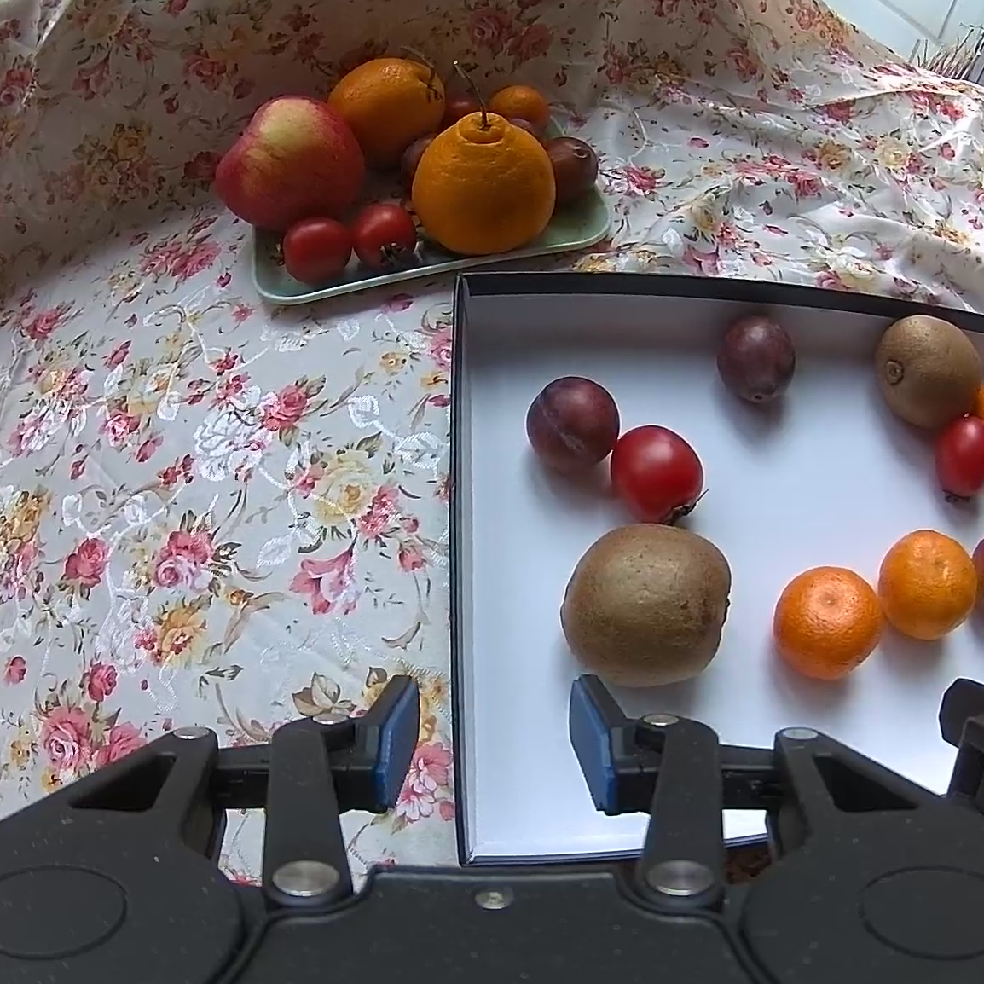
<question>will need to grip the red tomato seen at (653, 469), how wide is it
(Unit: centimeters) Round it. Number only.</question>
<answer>3</answer>
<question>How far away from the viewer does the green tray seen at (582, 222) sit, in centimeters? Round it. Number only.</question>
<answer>30</answer>
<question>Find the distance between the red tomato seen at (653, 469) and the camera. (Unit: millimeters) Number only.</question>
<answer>222</answer>
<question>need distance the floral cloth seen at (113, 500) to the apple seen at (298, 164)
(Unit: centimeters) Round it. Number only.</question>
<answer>18</answer>
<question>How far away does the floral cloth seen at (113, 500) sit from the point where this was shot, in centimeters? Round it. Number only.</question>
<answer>25</answer>
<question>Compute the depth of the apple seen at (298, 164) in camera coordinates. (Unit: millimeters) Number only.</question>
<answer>251</answer>
